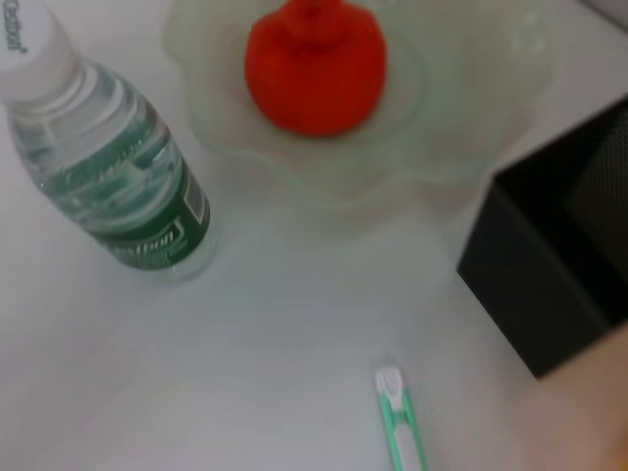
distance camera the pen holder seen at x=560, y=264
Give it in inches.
~8.5 inches.

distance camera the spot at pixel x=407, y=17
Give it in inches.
~15.5 inches.

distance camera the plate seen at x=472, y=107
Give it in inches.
~14.5 inches.

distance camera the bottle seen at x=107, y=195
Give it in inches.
~9.7 inches.

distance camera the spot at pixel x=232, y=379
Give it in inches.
~12.5 inches.

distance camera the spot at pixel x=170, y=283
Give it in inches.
~13.4 inches.

